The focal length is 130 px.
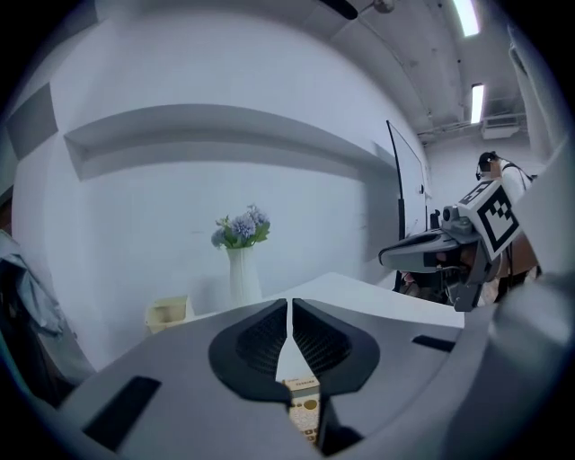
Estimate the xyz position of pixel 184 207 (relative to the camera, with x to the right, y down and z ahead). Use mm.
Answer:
(-408, -85, 458)

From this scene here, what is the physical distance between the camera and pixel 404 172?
0.792m

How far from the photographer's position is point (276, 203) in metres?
0.656

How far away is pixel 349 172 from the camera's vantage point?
0.954 meters

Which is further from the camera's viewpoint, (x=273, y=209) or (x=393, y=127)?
(x=393, y=127)

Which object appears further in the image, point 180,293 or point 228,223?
point 180,293

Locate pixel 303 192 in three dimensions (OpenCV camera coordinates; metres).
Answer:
(0.086, -0.205, 0.736)

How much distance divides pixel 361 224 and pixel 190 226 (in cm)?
114.1

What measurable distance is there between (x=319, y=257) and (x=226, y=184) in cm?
63.8

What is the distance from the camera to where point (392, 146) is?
108.0 centimetres

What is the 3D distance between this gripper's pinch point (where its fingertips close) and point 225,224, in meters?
0.280

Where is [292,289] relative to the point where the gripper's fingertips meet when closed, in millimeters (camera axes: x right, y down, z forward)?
(13, 216, 465)

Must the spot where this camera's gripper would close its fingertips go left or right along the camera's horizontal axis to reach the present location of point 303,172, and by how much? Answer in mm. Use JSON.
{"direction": "right", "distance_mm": 80}

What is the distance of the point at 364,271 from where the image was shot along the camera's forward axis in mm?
1086

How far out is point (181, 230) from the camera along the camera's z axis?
45.3 centimetres

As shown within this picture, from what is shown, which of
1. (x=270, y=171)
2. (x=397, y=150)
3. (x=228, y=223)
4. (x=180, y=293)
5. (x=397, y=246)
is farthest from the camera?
(x=397, y=150)

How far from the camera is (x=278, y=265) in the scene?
26.19 inches

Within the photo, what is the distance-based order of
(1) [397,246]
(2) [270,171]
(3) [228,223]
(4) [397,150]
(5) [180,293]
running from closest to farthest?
(1) [397,246]
(3) [228,223]
(5) [180,293]
(2) [270,171]
(4) [397,150]

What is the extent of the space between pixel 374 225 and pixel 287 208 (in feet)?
3.056

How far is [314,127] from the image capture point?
55.5cm

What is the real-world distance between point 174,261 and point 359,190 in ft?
4.179

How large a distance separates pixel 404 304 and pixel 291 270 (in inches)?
20.65

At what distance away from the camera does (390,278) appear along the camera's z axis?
1471mm

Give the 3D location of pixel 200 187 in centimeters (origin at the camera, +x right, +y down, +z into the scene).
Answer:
(-35.6, -17.3, 48.7)

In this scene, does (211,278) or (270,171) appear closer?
(211,278)

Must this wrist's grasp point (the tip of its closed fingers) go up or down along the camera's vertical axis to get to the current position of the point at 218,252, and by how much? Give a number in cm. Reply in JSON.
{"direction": "down", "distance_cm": 4.5}

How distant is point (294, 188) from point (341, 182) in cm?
41.9
